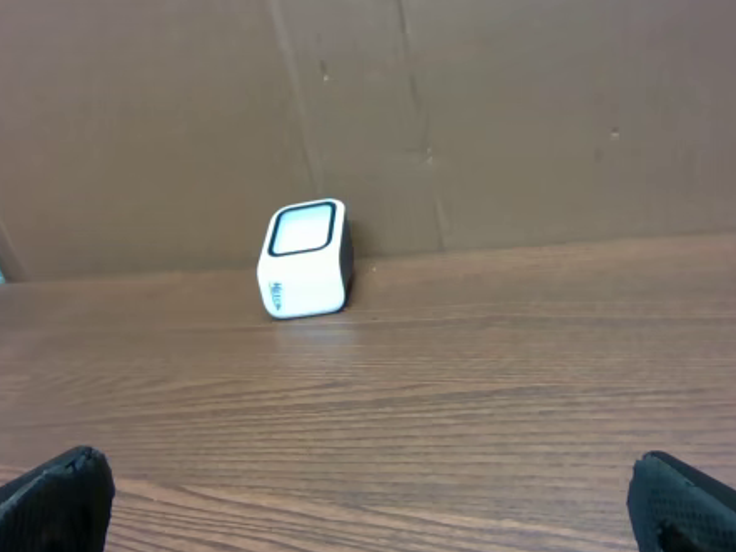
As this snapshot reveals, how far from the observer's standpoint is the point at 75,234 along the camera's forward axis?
2.875 feet

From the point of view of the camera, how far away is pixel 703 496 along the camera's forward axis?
74mm

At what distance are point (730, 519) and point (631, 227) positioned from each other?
0.568 m

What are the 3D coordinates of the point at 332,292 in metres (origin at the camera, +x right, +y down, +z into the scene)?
(-0.036, 0.017, 0.561)

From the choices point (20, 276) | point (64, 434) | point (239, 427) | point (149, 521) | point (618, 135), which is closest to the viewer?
point (149, 521)

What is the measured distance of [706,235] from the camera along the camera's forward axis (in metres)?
0.546

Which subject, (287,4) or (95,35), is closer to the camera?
(287,4)

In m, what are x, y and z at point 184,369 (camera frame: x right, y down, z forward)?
(-0.180, 0.092, 0.533)

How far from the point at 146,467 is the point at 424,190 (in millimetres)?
409

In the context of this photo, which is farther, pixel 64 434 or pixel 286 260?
pixel 286 260

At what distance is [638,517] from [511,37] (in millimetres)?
528

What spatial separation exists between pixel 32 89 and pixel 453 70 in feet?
1.973

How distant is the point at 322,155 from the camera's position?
65.8 centimetres

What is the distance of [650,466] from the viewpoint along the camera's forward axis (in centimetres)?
8.8

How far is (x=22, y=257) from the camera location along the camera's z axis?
95.4cm

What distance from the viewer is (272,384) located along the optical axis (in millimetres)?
476

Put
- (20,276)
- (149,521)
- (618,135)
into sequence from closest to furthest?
1. (149,521)
2. (618,135)
3. (20,276)

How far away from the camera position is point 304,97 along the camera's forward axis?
63.1cm

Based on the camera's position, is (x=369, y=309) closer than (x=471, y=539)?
No

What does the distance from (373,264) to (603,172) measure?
0.280 metres

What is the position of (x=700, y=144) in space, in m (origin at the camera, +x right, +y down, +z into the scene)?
(0.324, -0.129, 0.521)

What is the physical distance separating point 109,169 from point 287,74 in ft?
1.098

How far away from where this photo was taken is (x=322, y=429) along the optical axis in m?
0.404
